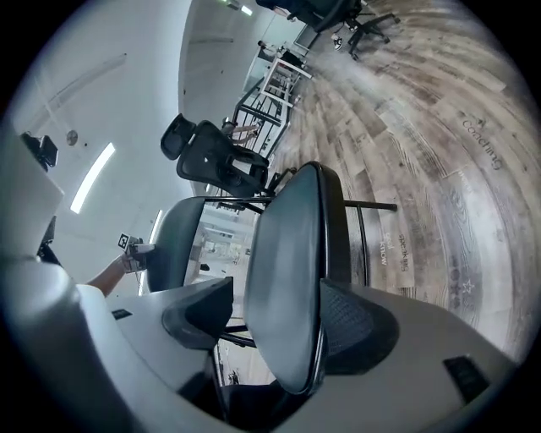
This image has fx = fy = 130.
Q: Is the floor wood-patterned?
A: Yes, it is.
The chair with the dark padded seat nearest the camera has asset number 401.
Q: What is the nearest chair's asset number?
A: Its asset number is 401.
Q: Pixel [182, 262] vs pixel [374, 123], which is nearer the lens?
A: pixel [182, 262]
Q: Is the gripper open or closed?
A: The gripper is open, with a gap between its two jaws.
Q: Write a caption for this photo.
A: A tilted fisheye view of a dark-seated chair on a wood-look floor, with office chairs behind and a hand at the left.
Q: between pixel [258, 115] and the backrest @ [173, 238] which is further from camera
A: pixel [258, 115]
